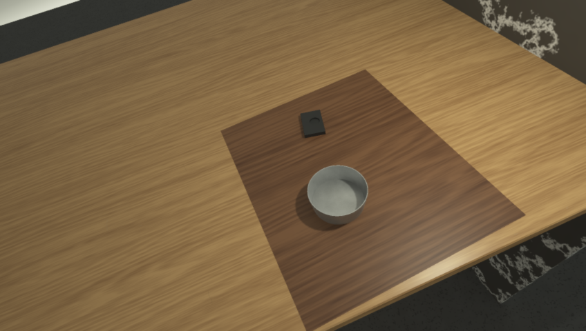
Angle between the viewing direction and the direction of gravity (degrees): 38
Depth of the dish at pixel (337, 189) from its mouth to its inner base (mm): 34
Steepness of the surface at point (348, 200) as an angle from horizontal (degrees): 0
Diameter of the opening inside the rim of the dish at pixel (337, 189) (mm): 95
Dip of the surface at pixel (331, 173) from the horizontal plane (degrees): 83
